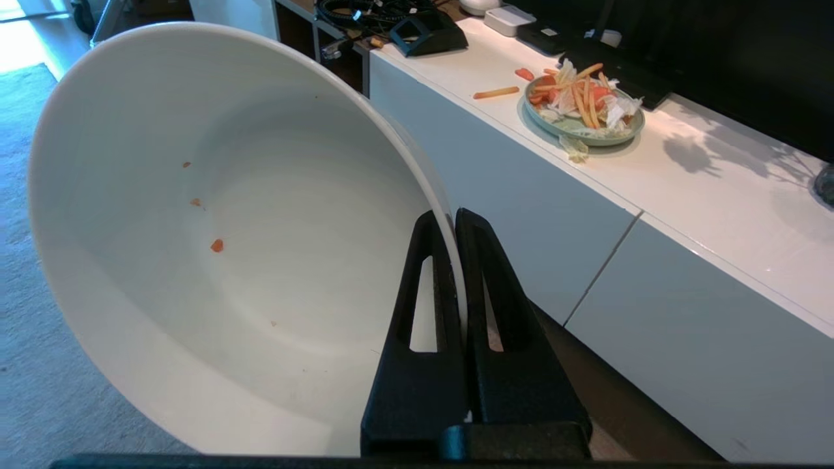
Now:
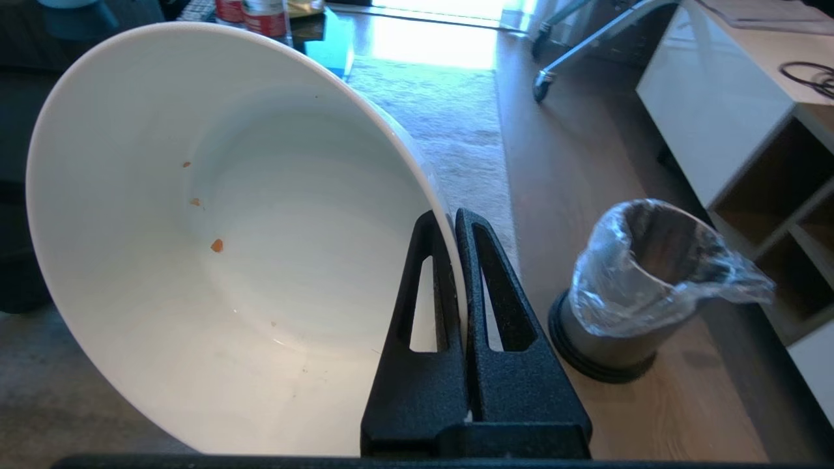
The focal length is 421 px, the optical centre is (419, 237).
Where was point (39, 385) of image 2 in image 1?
out of view
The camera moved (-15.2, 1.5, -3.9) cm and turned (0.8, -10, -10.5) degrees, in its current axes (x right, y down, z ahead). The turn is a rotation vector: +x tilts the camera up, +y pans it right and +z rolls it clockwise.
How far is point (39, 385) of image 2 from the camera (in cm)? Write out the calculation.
In image 1: out of view, so can't triangulate
Depth by eye ≈ 75.0 cm
